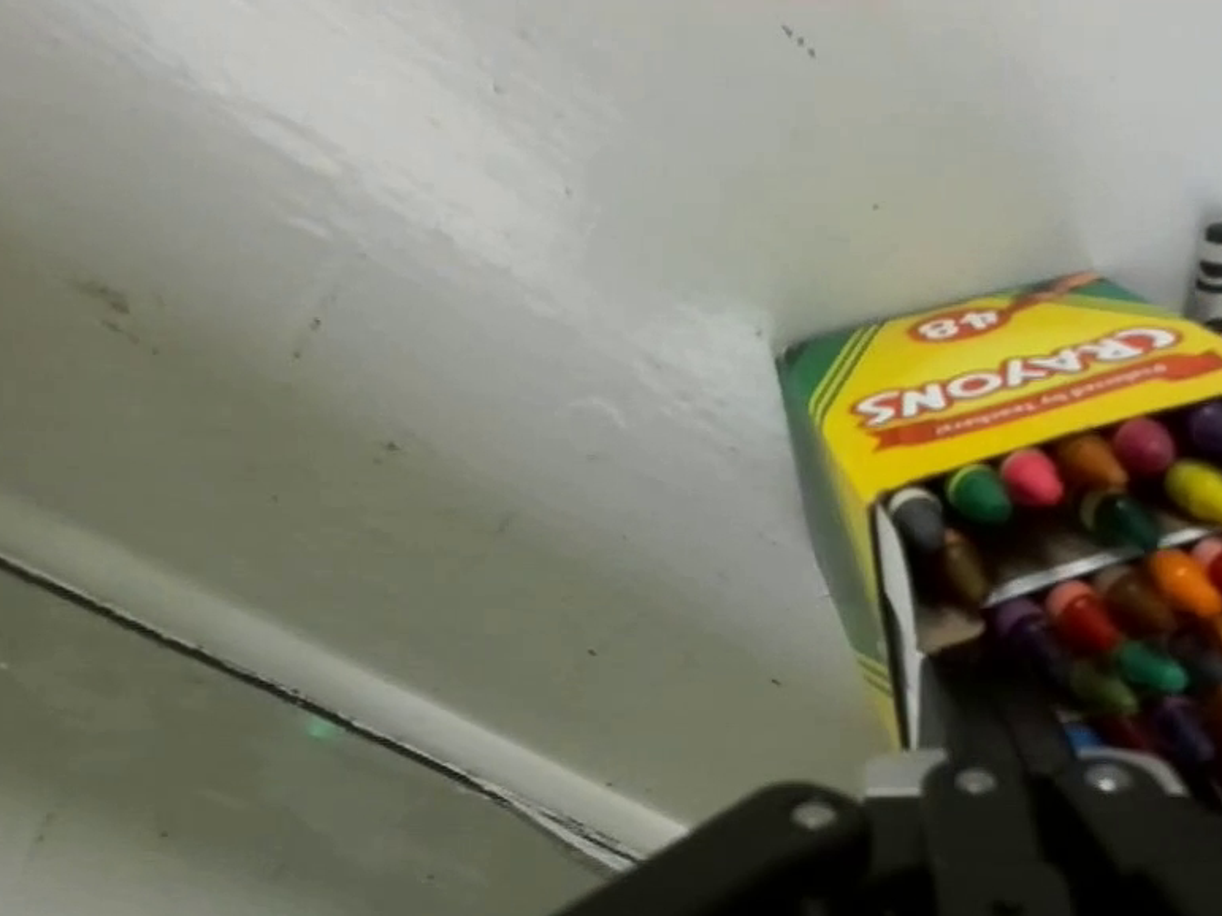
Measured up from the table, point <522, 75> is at 0.0 cm.
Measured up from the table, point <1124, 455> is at 9.8 cm.
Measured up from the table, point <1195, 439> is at 9.7 cm.
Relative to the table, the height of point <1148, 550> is 11.1 cm.
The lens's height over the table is 25.2 cm.
